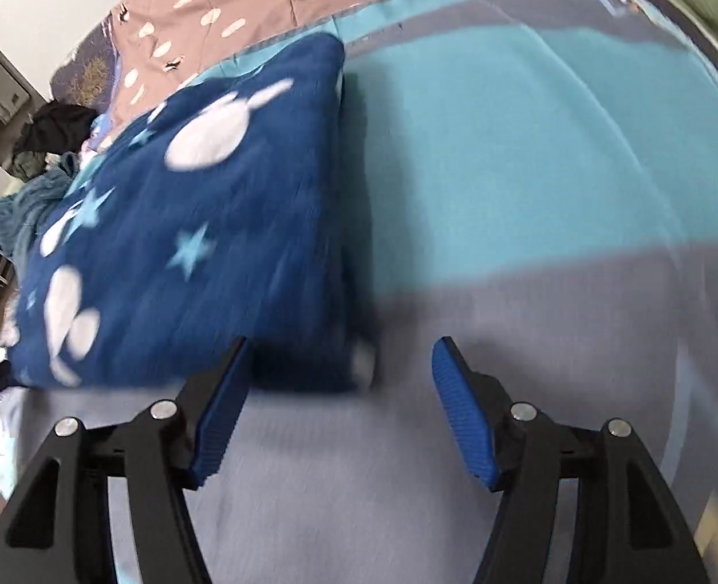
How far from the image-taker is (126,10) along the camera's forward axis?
73.9 cm

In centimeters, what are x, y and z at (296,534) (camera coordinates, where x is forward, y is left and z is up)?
(12.8, 2.6, -10.8)

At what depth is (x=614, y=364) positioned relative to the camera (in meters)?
0.102

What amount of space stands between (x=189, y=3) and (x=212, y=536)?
120.2 cm

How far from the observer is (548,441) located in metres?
0.068

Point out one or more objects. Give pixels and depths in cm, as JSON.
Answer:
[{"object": "turquoise-and-grey bedspread", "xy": [540, 163], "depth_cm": 15.3}]

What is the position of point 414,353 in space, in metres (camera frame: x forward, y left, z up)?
(0.132, -0.021, -0.023)

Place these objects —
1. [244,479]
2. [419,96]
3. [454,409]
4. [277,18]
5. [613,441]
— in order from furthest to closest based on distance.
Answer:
[277,18] → [419,96] → [244,479] → [454,409] → [613,441]

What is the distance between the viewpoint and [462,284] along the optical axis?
13.8 centimetres

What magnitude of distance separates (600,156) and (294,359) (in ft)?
0.585

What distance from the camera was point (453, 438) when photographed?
11.3cm

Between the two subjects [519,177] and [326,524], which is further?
[519,177]

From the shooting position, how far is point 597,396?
3.94 inches

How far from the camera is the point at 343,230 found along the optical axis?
0.173 m

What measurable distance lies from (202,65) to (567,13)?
722 millimetres

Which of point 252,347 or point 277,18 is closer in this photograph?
point 252,347

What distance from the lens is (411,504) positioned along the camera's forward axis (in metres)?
0.106

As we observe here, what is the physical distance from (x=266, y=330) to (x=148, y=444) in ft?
0.213
